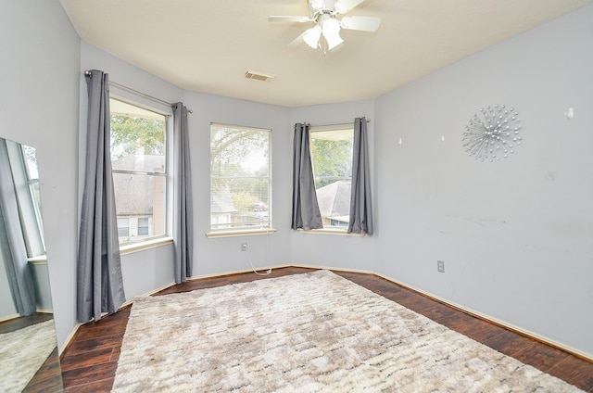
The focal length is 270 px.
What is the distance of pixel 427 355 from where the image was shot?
202cm

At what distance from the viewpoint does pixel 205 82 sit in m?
3.47

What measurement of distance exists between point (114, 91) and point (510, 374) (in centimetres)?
415

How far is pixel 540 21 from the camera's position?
2.23 meters

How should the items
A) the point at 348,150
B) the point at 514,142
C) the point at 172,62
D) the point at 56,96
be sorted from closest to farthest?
the point at 56,96, the point at 514,142, the point at 172,62, the point at 348,150

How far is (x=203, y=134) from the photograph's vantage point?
386 cm

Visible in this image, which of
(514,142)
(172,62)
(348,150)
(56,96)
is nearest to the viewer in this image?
(56,96)

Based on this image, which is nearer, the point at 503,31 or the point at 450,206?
the point at 503,31

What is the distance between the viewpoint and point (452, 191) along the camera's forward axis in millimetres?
3000

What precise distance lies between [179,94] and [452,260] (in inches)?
156

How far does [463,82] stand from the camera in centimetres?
287

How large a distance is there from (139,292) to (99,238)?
3.07ft

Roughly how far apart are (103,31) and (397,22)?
2.52 metres

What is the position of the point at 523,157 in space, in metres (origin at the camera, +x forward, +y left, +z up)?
(2.40, -1.99, 0.35)

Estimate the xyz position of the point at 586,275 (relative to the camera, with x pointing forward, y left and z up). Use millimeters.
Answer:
(2041, -2166, -593)

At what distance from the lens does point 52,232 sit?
200cm

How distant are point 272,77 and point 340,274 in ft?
9.45

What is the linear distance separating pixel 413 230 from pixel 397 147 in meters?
1.13

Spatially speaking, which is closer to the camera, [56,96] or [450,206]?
[56,96]

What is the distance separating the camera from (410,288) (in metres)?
3.49

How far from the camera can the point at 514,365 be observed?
75.2 inches

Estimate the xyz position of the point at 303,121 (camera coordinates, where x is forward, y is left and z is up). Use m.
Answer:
(4.43, -0.11, 1.21)

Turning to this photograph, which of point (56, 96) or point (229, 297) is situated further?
point (229, 297)
